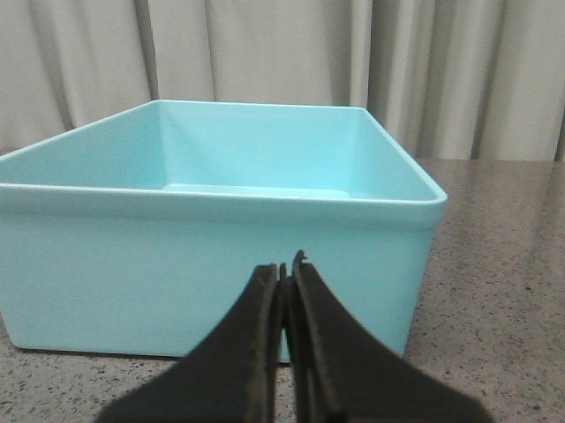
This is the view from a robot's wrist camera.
Prompt: Along the viewing direction, how far away is the spot at pixel (550, 298) (centimetres)? Format: JSON
Response: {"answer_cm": 30.7}

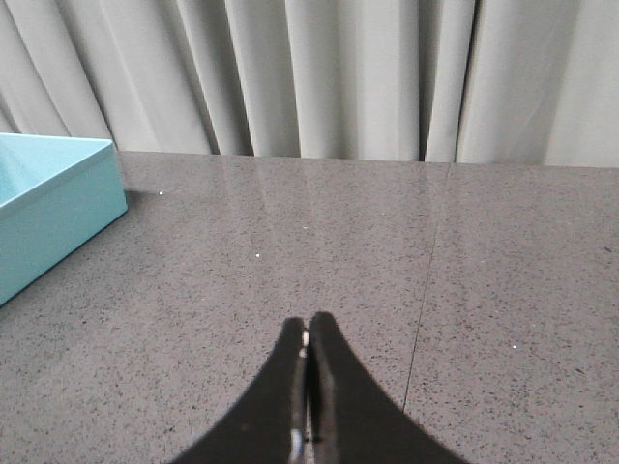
Prompt: Along the viewing direction, how far away is the spot at pixel (110, 368) (centimetres)? Format: JSON
Response: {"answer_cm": 42.6}

